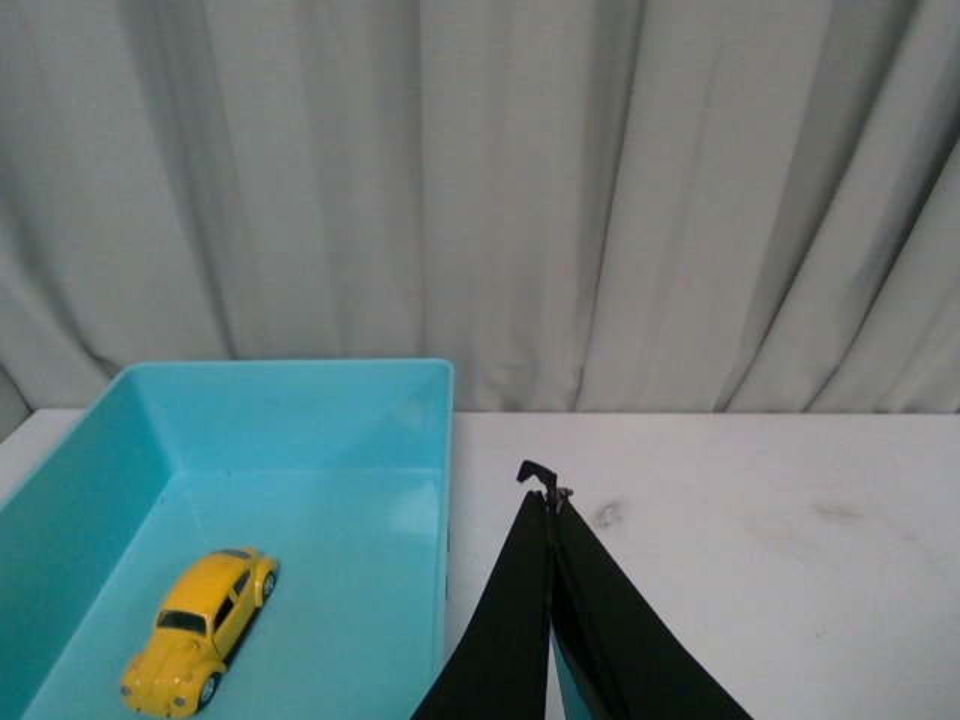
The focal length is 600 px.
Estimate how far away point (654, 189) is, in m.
0.410
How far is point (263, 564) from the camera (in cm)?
37.6
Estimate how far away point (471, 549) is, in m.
0.425
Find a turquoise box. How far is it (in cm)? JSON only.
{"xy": [228, 468], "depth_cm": 48.9}
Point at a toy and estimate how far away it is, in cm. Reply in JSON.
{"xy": [171, 678], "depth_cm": 30.7}
